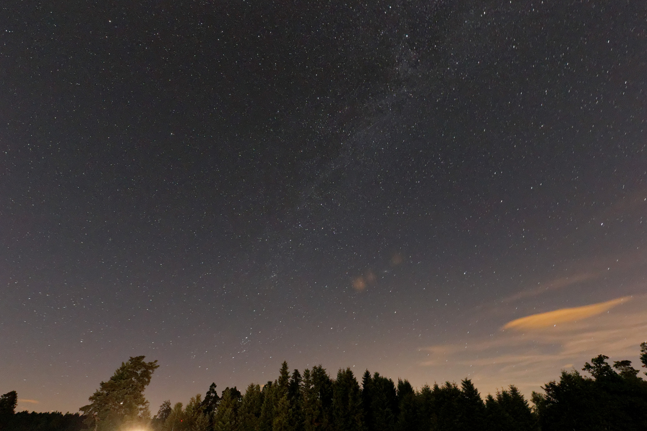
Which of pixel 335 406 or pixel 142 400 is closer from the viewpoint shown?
pixel 335 406

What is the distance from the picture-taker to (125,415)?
63.0 meters

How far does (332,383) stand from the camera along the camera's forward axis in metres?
56.9

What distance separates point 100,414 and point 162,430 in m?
18.7

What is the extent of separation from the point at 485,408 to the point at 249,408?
42174 mm

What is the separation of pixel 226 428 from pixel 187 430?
1515 cm

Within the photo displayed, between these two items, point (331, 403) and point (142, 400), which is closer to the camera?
point (331, 403)

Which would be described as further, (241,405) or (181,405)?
(181,405)

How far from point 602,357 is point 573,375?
1213cm

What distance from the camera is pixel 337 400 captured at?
5200cm

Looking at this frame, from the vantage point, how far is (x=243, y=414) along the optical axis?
5850cm

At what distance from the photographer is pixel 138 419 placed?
65.9 m

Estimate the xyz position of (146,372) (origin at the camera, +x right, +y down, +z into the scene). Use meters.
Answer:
(-40.06, 35.45, 68.81)

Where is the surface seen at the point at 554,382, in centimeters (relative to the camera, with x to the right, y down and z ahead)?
(4113, 2987, 5425)

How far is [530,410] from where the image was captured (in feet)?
176

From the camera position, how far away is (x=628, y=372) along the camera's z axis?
69.1m

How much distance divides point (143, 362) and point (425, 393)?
61.3m

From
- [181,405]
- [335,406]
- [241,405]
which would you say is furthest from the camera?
[181,405]

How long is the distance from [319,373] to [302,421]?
824 centimetres

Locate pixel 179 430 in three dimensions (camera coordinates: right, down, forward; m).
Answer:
(-31.68, 47.40, 66.94)

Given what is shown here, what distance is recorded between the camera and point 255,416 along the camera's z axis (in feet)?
191

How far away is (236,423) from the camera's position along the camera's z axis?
194ft

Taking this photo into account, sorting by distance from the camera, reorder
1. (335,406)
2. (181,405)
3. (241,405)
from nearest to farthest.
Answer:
(335,406)
(241,405)
(181,405)
